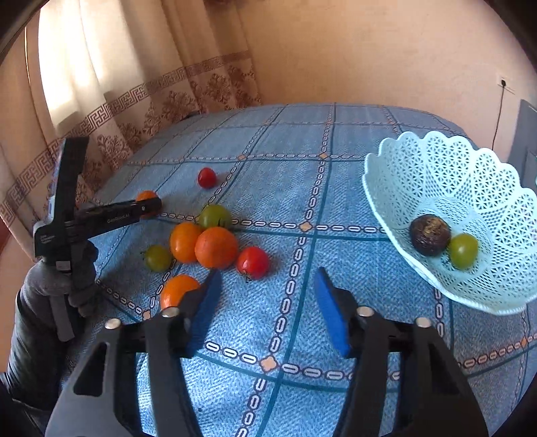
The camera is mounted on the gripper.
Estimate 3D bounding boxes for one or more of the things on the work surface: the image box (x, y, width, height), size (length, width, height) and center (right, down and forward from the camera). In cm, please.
1. red tomato: [236, 247, 34, 33]; [2.4, 2.3, 2.1]; [-1.2, 4.0, 17.0] cm
2. orange fruit: [195, 227, 43, 43]; [3.6, 2.8, 3.2]; [-4.3, 3.1, 17.8] cm

